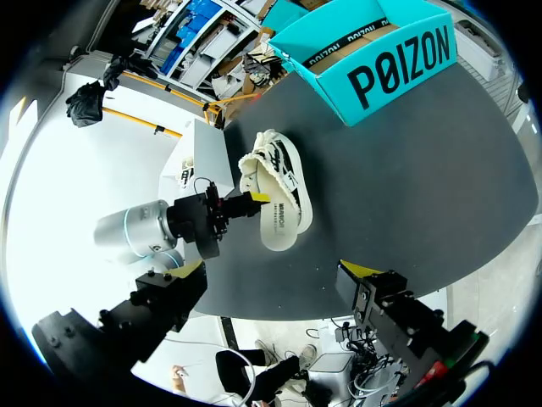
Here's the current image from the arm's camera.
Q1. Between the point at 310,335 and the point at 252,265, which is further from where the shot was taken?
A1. point at 310,335

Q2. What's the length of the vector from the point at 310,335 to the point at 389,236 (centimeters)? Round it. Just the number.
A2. 120

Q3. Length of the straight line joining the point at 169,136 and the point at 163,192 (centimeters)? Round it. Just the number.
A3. 142

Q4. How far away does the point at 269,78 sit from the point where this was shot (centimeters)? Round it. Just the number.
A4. 151

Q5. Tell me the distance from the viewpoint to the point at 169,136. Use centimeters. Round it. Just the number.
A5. 173

